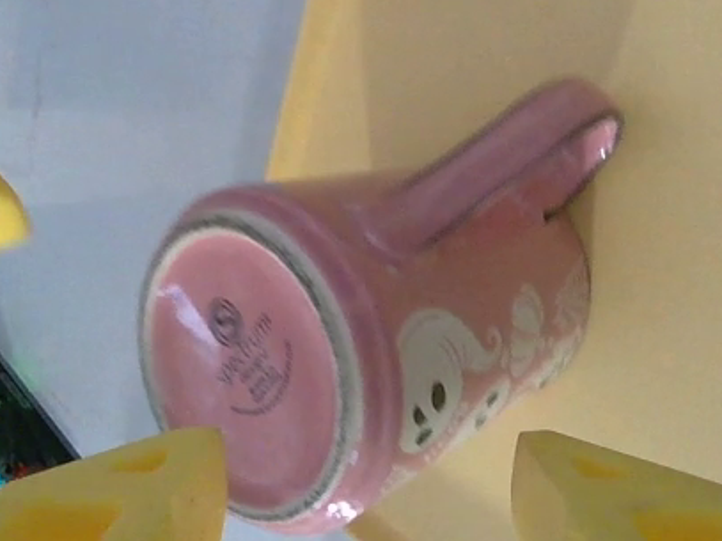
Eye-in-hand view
1. After the wrist spins the camera half a turn around its viewing axis, where would the pink mug be relative to the handle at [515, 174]: left or right?
Right
2. Which way would a fan aimed from the pink mug at the handle push the air, left or right as seen by the camera?
Right
